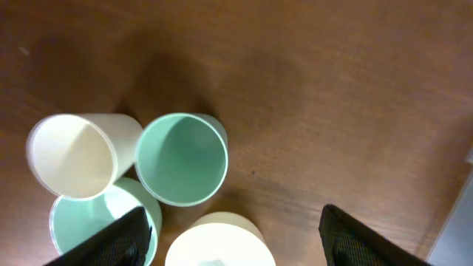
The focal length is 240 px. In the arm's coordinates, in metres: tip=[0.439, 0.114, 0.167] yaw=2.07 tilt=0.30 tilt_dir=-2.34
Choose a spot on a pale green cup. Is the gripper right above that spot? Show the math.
Pale green cup: at (79, 217)
Where the gripper would land: (251, 136)
Error right in the image ≈ -0.204 m
Error up in the image ≈ -0.102 m
Image right, in the arm's axes = (cos(yaw), sin(yaw)) = (cos(2.07), sin(2.07)) = (-0.479, 0.878)
Image up, in the arm's axes = (-sin(yaw), cos(yaw)) = (-0.878, -0.479)
Move = error right × image right + error up × image up = -0.204 × (-0.479, 0.878) + (-0.102) × (-0.878, -0.479) = (0.187, -0.130) m
Goal = tip + move = (0.439, 0.114) + (0.187, -0.130) = (0.626, -0.016) m
Length of the move = √(0.187² + (-0.130)²) = 0.228 m
Lined up (within 0.02 m)? 0.228 ≥ 0.02, so no
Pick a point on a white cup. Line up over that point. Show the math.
White cup: at (81, 145)
Where the gripper would land: (251, 136)
Error right in the image ≈ -0.163 m
Error up in the image ≈ -0.004 m
Image right, in the arm's axes = (cos(yaw), sin(yaw)) = (cos(2.07), sin(2.07)) = (-0.479, 0.878)
Image up, in the arm's axes = (-sin(yaw), cos(yaw)) = (-0.878, -0.479)
Move = error right × image right + error up × image up = -0.163 × (-0.479, 0.878) + (-0.004) × (-0.878, -0.479) = (0.082, -0.141) m
Goal = tip + move = (0.439, 0.114) + (0.082, -0.141) = (0.521, -0.027) m
Length of the move = √(0.082² + (-0.141)²) = 0.163 m
Already lined up (within 0.02 m)? 0.163 ≥ 0.02, so no
